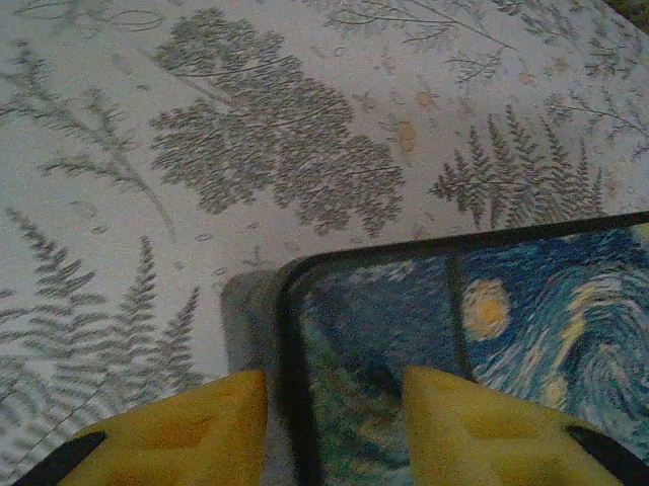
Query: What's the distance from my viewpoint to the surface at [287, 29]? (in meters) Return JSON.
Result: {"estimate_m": 0.188}
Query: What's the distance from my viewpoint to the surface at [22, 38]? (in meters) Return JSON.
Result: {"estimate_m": 0.142}
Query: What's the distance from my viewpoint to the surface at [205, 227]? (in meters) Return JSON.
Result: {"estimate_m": 0.163}
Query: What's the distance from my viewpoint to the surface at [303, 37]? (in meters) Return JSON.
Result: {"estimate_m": 0.191}
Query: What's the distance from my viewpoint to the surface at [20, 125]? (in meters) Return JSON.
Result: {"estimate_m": 0.140}
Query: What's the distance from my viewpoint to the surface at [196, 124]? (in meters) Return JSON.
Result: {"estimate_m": 0.166}
